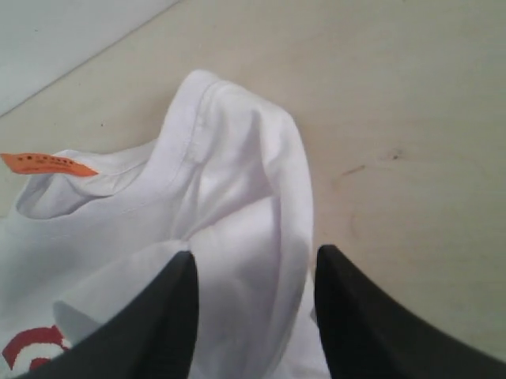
[request] Do we move right or left to line up with the orange neck tag seen at (47, 164)?
[reply] left
[request] whats the distance gripper tips -> the bunched shoulder seen at (245, 181)
Answer in mm. No need to be exact. Digits only.
[reply] 55
[request] fingertips to the orange neck tag seen at (47, 164), forward component along the tool axis only, in mm? No need to be exact. Digits only.
[reply] 102
